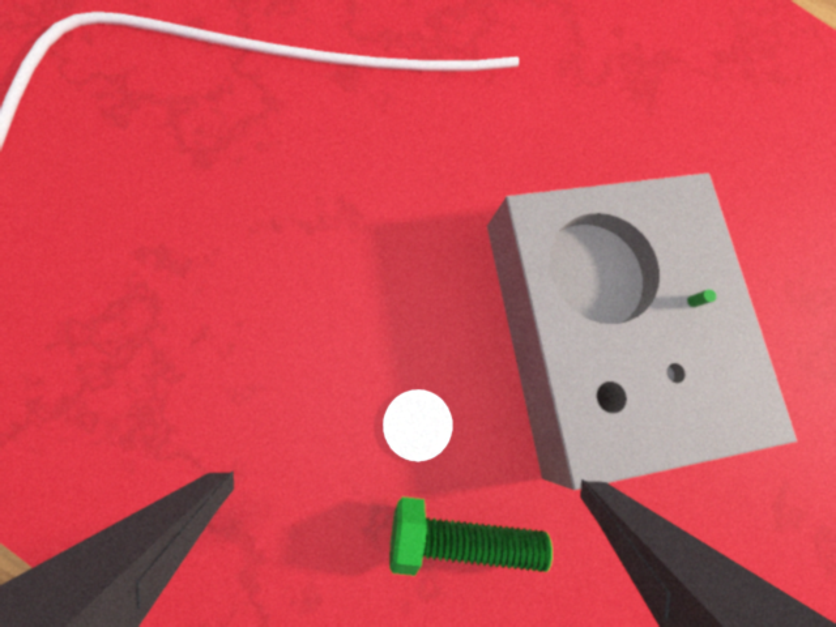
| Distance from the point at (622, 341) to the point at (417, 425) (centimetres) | 7 |
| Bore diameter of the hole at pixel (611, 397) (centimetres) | 1 |
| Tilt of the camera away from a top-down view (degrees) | 14 |
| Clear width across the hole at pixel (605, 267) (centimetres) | 4 |
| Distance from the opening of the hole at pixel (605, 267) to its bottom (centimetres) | 1 |
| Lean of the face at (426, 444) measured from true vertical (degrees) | 90 |
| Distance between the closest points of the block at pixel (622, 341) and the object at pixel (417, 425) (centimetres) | 3 |
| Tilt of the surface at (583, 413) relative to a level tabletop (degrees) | 0 |
